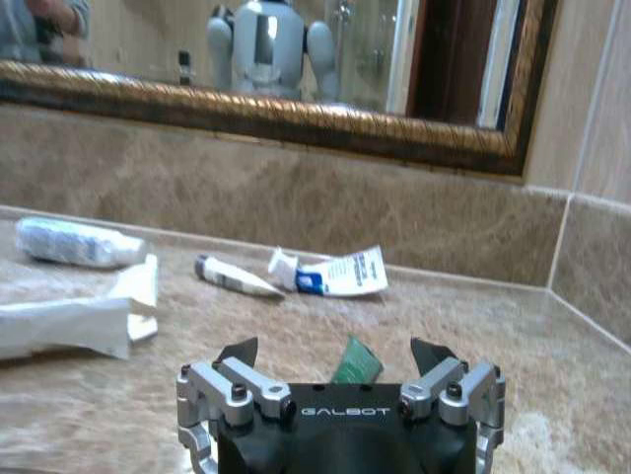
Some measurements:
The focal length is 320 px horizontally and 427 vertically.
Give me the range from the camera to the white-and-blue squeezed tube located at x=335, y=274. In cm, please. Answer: 43.2 cm, roughly.
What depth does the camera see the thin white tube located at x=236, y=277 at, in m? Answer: About 0.386 m.
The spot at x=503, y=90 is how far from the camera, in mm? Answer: Roughly 482 mm.
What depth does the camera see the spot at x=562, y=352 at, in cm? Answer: The depth is 36.0 cm.
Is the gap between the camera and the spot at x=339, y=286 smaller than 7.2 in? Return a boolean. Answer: False
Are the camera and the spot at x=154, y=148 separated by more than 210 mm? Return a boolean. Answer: True
